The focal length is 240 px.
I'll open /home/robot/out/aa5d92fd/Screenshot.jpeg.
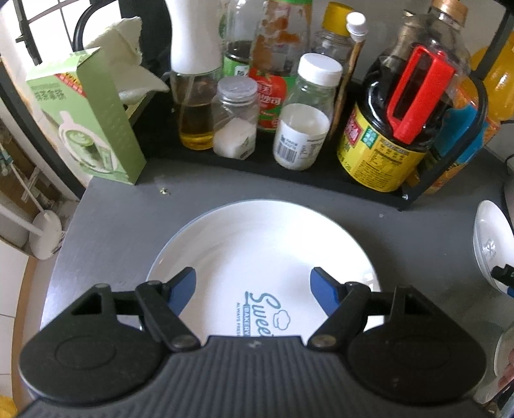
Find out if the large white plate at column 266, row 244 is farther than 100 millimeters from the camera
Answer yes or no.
Yes.
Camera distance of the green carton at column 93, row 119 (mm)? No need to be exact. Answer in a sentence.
The camera is 166 millimeters from the green carton at column 93, row 119.
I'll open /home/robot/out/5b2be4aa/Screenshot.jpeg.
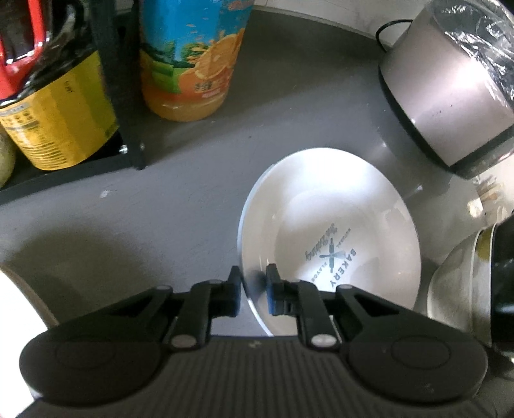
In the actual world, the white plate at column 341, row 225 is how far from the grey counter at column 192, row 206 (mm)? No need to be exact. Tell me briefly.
approx 127 millimeters
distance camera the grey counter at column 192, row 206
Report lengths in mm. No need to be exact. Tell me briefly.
Looks like 184 millimeters.
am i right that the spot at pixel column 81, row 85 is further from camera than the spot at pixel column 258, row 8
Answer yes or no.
No.
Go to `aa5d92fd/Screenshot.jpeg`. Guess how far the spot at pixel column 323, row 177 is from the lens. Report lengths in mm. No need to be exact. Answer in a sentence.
Its depth is about 271 millimeters.
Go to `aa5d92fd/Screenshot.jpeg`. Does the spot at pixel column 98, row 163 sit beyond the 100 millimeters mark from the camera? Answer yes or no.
Yes.
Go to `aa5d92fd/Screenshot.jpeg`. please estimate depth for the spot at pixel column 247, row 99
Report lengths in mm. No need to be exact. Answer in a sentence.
It's about 210 millimeters away.
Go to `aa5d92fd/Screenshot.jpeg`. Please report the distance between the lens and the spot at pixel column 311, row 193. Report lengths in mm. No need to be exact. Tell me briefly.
Roughly 287 millimeters from the viewpoint.
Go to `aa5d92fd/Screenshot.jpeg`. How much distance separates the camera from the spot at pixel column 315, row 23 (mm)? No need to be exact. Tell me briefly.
195 millimeters.
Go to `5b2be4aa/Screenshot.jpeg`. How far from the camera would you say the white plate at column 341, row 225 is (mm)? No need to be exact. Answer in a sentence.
The white plate at column 341, row 225 sits about 201 millimeters away.
